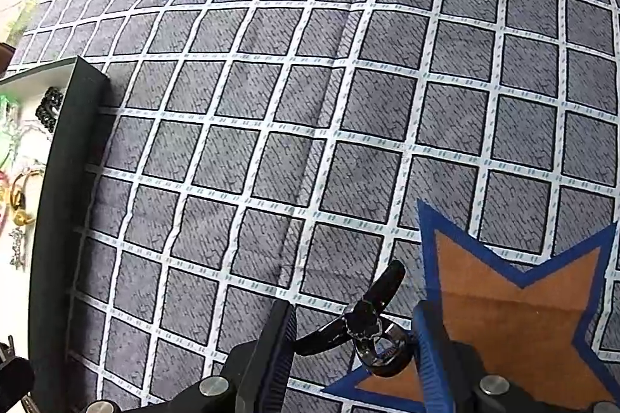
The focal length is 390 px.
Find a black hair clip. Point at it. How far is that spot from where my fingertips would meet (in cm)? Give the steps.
Where the fingertips would meet: at (355, 322), depth ≈ 12.9 cm
Black hair clip: at (385, 347), depth ≈ 11.6 cm
Ahead = object depth - fingertip depth = 11.6 - 12.9 = -1.3 cm
Right of the fingertips ≈ 0.9 cm
Down from the fingertips ≈ 0.5 cm
Straight-line distance = sqrt(ahead^2 + right^2 + down^2) = sqrt((-1.3)^2 + 0.9^2 + 0.5^2) = 1.7 cm
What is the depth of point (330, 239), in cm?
19.2
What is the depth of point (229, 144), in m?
0.212
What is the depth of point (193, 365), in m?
0.192
